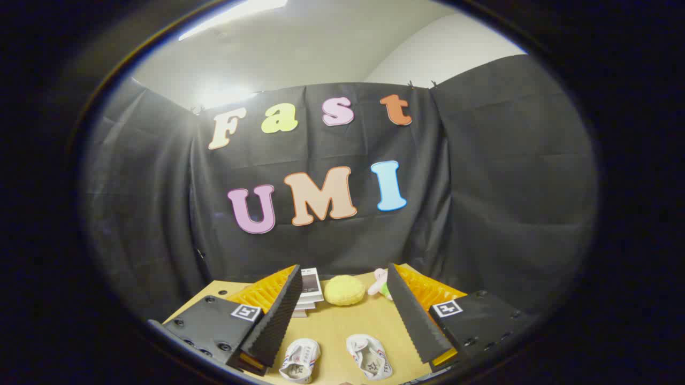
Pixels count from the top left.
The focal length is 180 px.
Q: Farther one, the round yellow plush @ column 344, row 290 or the wooden table @ column 343, row 326? Answer in JSON.
A: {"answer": "round yellow plush"}
Q: how far is it the round yellow plush @ column 344, row 290 to the spot at pixel column 363, row 148
I need it in cm. Answer in JSON.
A: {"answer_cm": 86.4}
Q: please estimate depth for the spot at pixel column 363, row 148
I need it in cm. Answer in JSON.
A: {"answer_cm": 101.4}
Q: What's the depth to the spot at pixel column 444, row 236? I need it in cm. Answer in JSON.
A: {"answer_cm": 104.2}
Q: What's the length of the vector from the wooden table @ column 343, row 326 to the spot at pixel column 454, row 208? I need it in cm. Answer in JSON.
A: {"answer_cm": 102.0}
Q: How far into the scene is the spot at pixel column 422, row 123, counting from the camera? I need it in cm. Answer in JSON.
A: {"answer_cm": 104.8}
Q: Let me know the depth of the spot at pixel column 454, row 208. I need it in cm. Answer in JSON.
A: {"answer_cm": 101.9}
Q: How far away from the viewer does the spot at pixel column 329, row 247 sit? I need it in cm. Answer in JSON.
A: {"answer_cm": 99.3}
